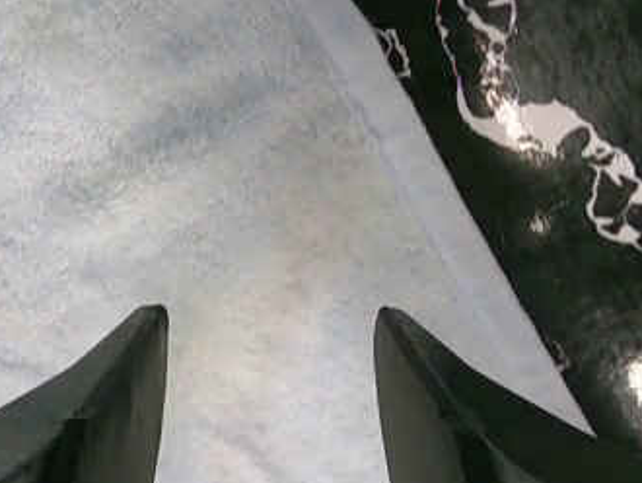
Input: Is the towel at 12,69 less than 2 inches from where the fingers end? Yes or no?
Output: no
